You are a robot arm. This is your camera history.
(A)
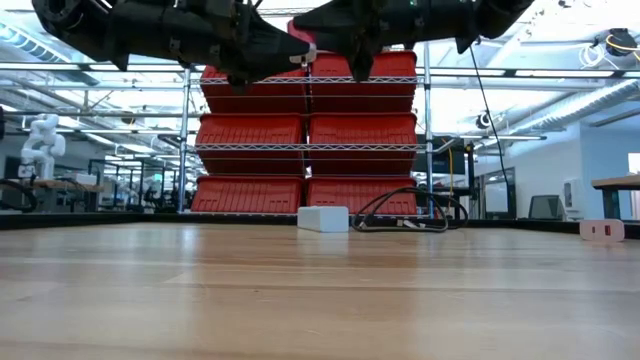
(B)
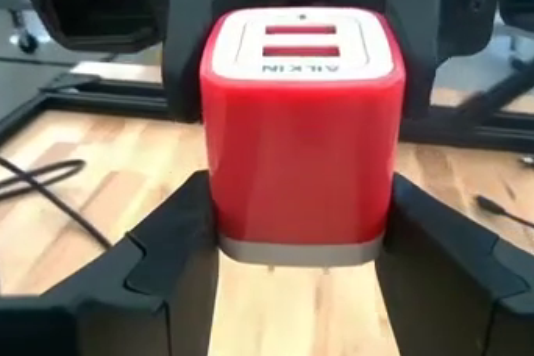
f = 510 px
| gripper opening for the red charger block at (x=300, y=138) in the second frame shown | 3.0 centimeters |
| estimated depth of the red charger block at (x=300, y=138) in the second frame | 7.7 centimeters |
